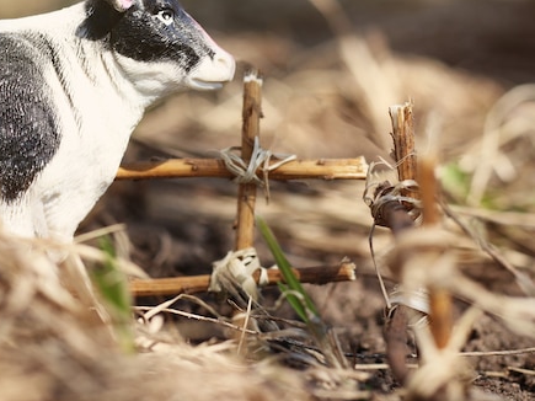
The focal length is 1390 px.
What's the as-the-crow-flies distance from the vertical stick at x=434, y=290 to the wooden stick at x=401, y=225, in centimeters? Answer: 2.7 cm
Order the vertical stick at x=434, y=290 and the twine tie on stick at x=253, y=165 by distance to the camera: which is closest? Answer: the vertical stick
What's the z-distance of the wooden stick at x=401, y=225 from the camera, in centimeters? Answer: 29.3 cm
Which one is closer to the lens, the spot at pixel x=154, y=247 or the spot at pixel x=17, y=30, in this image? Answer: the spot at pixel x=17, y=30
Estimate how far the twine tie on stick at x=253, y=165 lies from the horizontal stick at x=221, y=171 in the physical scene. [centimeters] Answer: 0.9 cm
